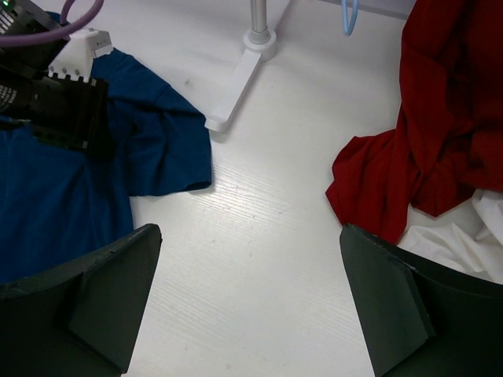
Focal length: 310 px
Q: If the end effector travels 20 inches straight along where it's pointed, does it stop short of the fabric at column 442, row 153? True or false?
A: False.
